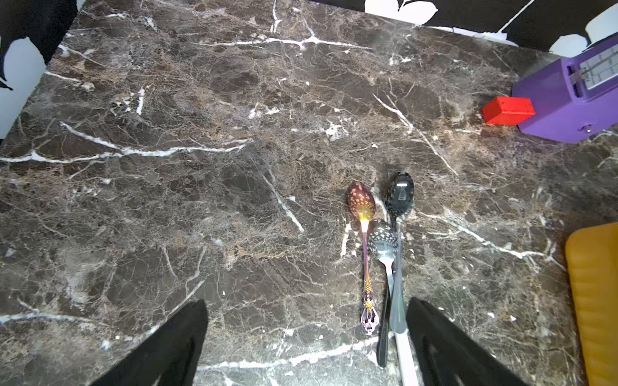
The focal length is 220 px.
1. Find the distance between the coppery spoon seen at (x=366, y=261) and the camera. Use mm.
258 mm
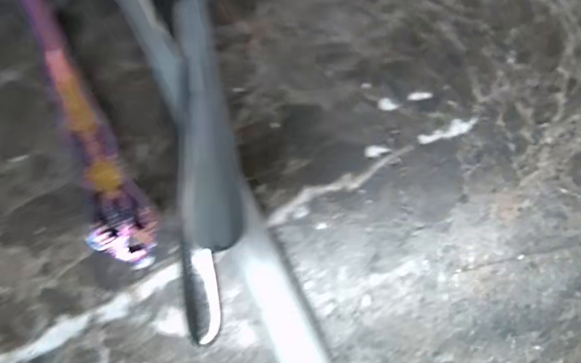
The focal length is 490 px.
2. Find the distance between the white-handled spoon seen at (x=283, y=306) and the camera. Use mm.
151 mm
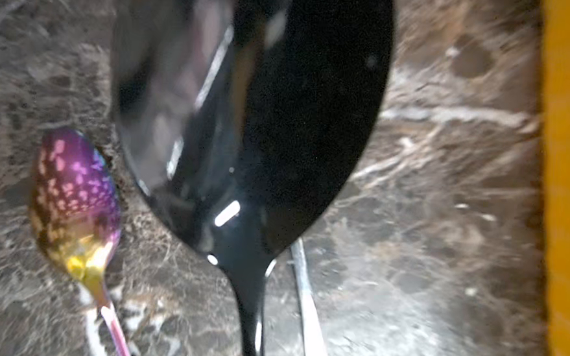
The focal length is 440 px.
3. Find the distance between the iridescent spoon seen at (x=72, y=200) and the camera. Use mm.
154 mm
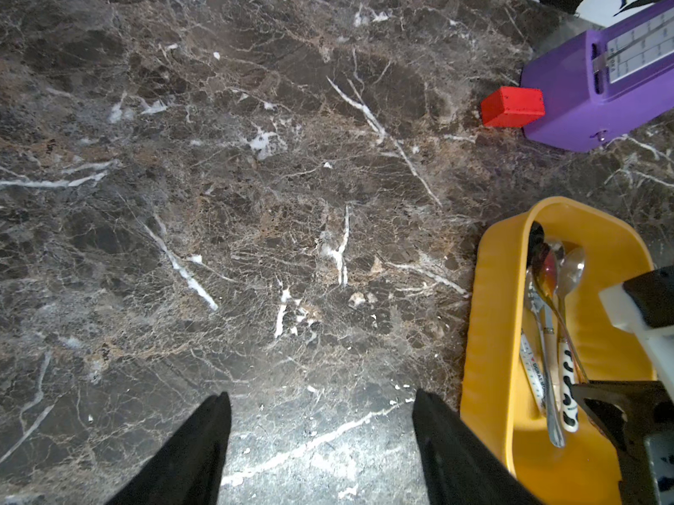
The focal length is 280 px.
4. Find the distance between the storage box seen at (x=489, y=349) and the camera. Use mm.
261 mm
